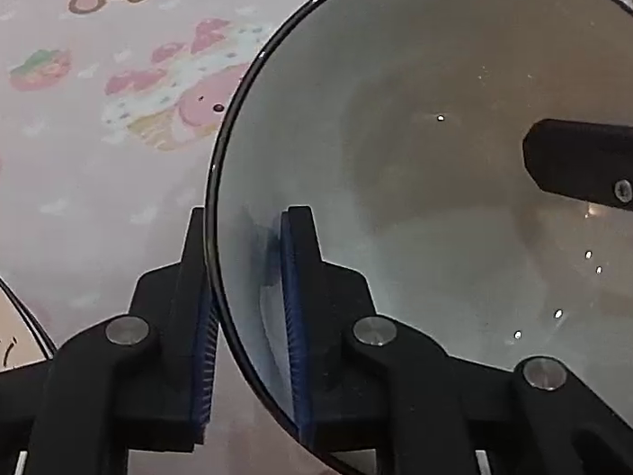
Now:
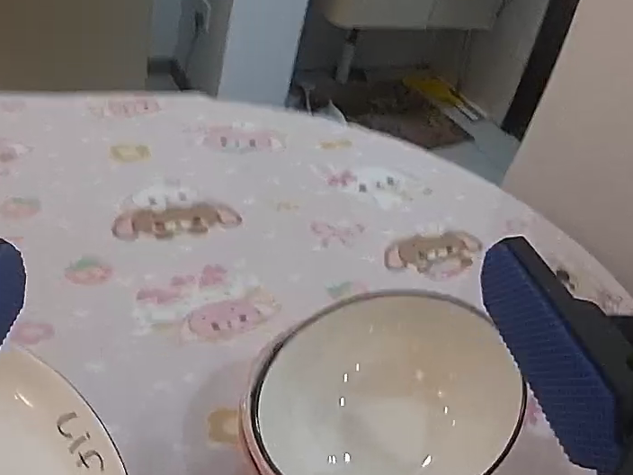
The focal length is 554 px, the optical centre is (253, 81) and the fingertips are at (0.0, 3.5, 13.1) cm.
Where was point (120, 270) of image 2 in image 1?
[82, 57]
